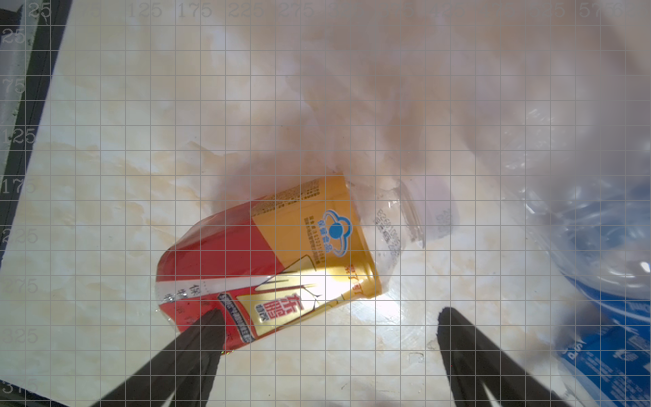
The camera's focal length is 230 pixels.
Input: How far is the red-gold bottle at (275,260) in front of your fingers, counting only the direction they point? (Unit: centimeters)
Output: approx. 0.8 cm
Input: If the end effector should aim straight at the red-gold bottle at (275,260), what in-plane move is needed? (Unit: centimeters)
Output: left: 2.0 cm, up: 2.6 cm
